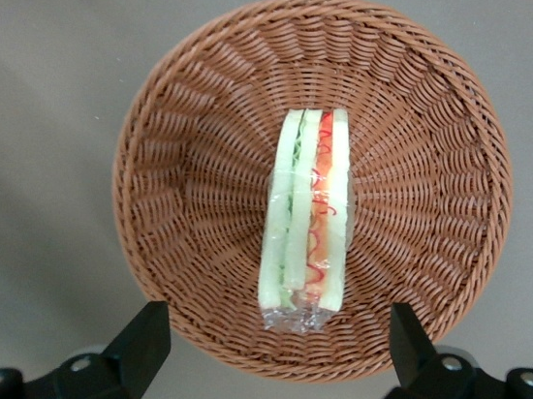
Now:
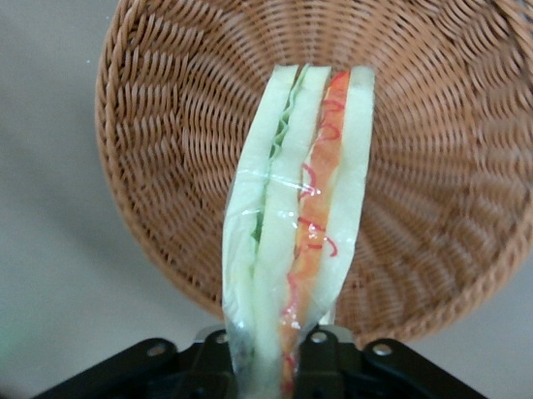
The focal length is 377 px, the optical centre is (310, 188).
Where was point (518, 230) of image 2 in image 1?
[479, 261]
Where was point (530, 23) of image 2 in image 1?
[480, 106]
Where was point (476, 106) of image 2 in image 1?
[439, 164]
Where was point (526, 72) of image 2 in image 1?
[478, 140]
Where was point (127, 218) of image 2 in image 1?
[134, 262]
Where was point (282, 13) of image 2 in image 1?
[285, 86]
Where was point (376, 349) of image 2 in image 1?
on the gripper
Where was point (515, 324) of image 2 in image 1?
[475, 349]
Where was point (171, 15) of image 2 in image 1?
[192, 84]
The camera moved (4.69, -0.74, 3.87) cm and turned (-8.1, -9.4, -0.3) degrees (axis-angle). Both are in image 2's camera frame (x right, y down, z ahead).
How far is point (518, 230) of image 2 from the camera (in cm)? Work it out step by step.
Same point in image 1: (479, 261)
Lens distortion: small
Corrected for the turn = (479, 261) rotated by (8.1, 9.4, 0.3) degrees = (556, 212)
Parallax in x = 556 − 518 = 38 px
Pixels from centre = 556 − 310 = 246 px
Depth = (focal length × move right − pixels from centre × move ahead) / parallax = (377 × 4.69 − 246 × 3.87) / 38 = (1768.13 − 952.02) / 38 = 816.11 / 38 = 21.5 cm
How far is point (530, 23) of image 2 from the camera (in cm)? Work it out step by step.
Same point in image 1: (480, 106)
Lens distortion: small
Corrected for the turn = (480, 106) rotated by (8.1, 9.4, 0.3) degrees = (572, 38)
Parallax in x = 572 − 530 = 42 px
Pixels from centre = 572 − 310 = 262 px
Depth = (focal length × move right − pixels from centre × move ahead) / parallax = (377 × 4.69 − 262 × 3.87) / 42 = (1768.13 − 1013.94) / 42 = 754.19 / 42 = 18.0 cm
